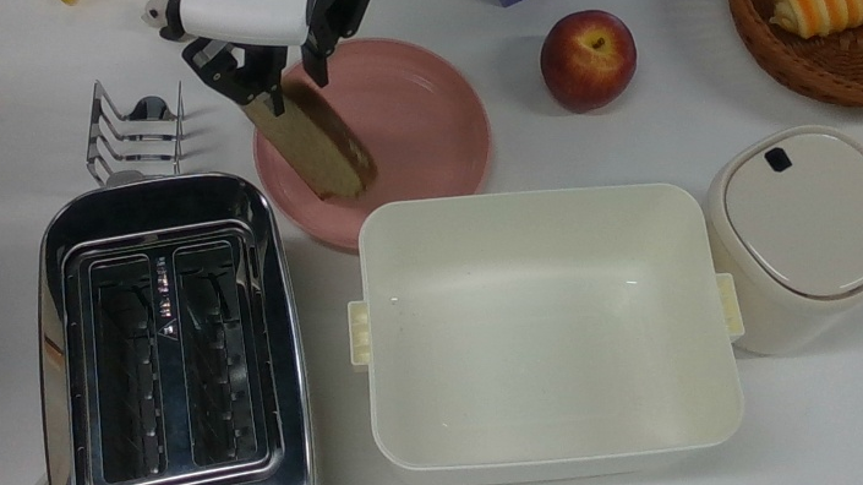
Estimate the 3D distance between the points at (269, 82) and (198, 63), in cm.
6.3
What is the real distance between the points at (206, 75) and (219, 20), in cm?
12.0
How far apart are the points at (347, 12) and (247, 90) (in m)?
0.08
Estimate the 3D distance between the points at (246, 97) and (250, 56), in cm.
2.7
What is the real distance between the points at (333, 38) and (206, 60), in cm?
9.9
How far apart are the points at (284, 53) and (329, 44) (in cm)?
4.7
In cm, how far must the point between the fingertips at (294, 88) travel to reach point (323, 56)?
4.2
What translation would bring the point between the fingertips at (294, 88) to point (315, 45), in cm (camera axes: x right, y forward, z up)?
1.8, -3.6, 2.5
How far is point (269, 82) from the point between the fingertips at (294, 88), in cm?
5.5
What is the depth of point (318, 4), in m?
0.63
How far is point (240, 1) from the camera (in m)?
0.54
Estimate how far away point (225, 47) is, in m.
0.66
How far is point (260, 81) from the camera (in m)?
0.71
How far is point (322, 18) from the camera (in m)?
0.68
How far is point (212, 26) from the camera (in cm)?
54.6
